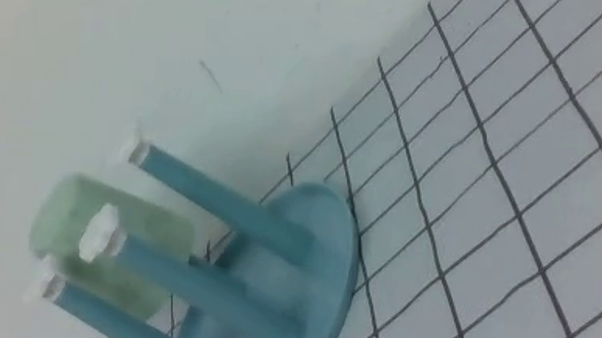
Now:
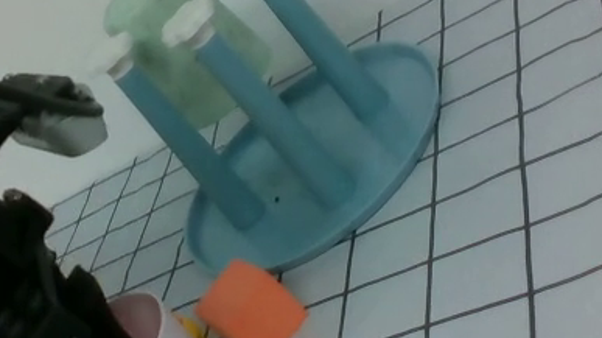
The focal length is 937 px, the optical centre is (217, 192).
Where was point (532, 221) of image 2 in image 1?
[464, 329]
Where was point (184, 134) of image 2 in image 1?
[133, 330]
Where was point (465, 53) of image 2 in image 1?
[368, 178]
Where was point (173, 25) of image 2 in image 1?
[86, 241]
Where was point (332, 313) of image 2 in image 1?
out of view
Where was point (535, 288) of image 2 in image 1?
out of view
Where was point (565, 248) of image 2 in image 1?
out of view
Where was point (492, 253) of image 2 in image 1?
out of view
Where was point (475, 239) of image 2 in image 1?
out of view
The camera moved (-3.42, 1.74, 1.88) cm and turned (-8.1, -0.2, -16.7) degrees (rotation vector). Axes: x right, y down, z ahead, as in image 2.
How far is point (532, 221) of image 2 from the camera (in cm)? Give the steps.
Match in image 1: (464, 329)
Lens distortion: small
Without the rotation = (464, 329) rotated by (8.1, 0.2, 16.7) degrees = (434, 262)
Disparity in x = 434 − 532 = -98 px
Pixels from centre = 434 − 217 = 217 px
Depth = (focal length × move right − pixels from centre × move ahead) / disparity = (937 × (-3.42) − 217 × 1.88) / (-98) = (-3204.54 − 407.96) / (-98) = -3612.5 / (-98) = 36.9 cm
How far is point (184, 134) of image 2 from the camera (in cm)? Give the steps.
Match in image 1: (133, 330)
Lens distortion: small
Without the rotation = (133, 330) rotated by (8.1, 0.2, 16.7) degrees = (120, 169)
Disparity in x = 120 − 184 = -64 px
Pixels from centre = 120 − 217 = -97 px
Depth = (focal length × move right − pixels from centre × move ahead) / disparity = (937 × (-3.42) − (-97) × 1.88) / (-64) = (-3204.54 − (-182.36)) / (-64) = -3022.18 / (-64) = 47.2 cm
